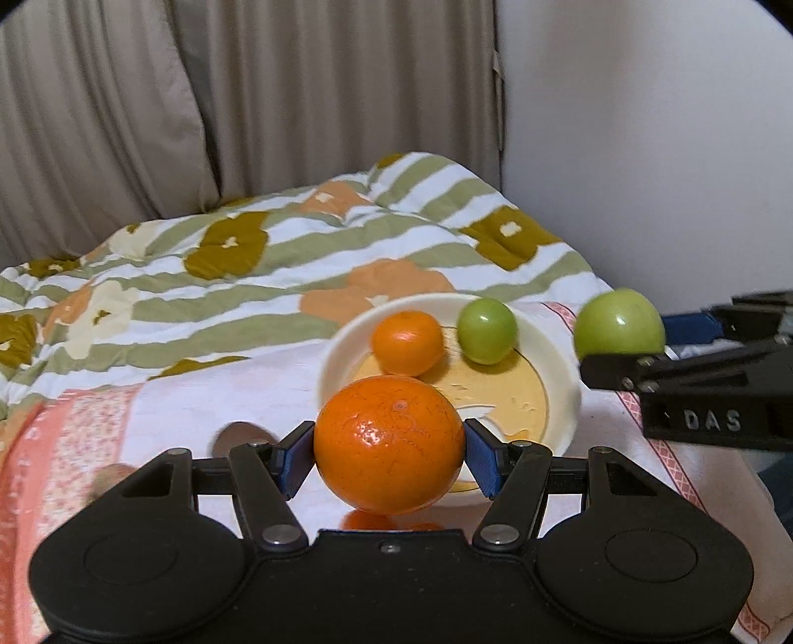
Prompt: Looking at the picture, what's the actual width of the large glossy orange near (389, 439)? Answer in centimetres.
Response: The large glossy orange near (389, 439): about 5.4 cm.

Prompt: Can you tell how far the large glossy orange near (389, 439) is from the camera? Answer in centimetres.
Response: Roughly 11.8 cm from the viewpoint.

